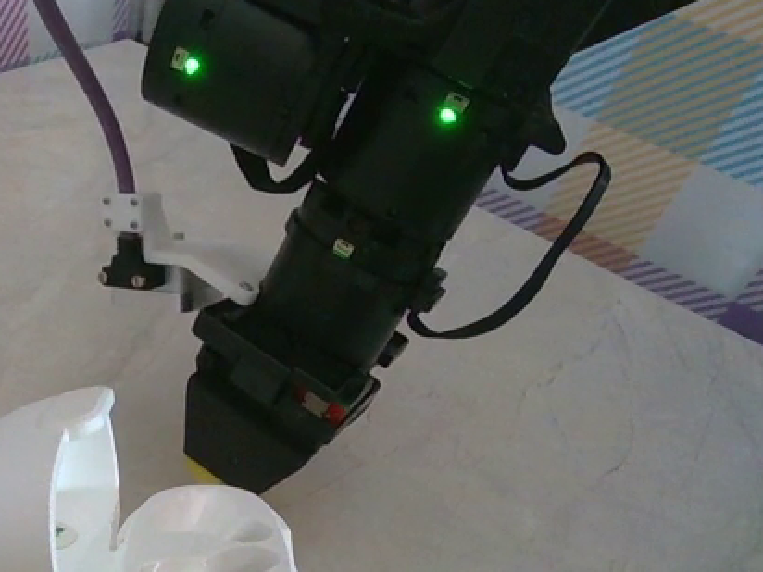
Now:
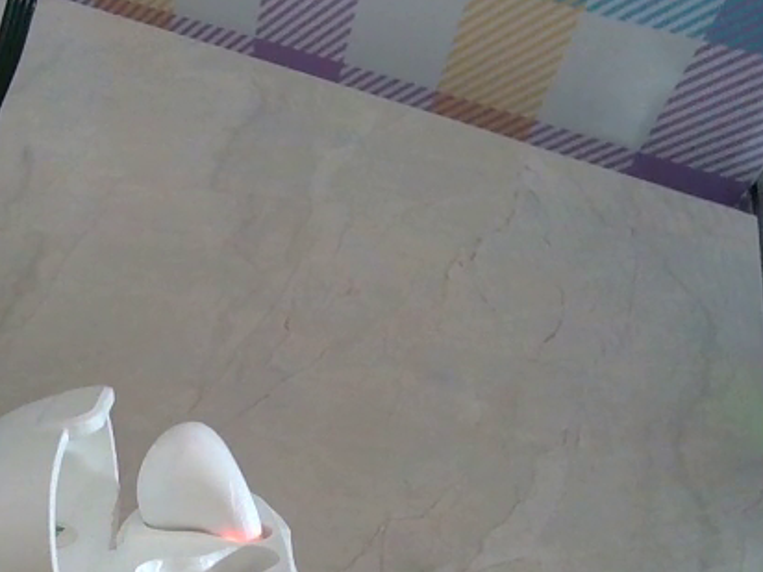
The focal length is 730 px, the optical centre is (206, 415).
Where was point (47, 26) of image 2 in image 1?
hidden
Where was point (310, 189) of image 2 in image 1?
hidden
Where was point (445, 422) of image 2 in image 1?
[500, 532]
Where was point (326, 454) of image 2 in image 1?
[386, 541]
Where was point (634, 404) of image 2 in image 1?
[684, 547]
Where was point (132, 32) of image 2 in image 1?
hidden
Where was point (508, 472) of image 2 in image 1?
out of view
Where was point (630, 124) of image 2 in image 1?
[729, 275]
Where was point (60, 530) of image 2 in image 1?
moved
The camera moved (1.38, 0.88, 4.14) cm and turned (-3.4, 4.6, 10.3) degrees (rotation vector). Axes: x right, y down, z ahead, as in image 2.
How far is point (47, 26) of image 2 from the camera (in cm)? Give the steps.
Same point in image 1: hidden, so can't triangulate
Depth by eye ≈ 61.0 cm
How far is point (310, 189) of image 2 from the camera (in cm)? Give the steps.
Same point in image 1: hidden, so can't triangulate
Depth by eye ≈ 47.4 cm
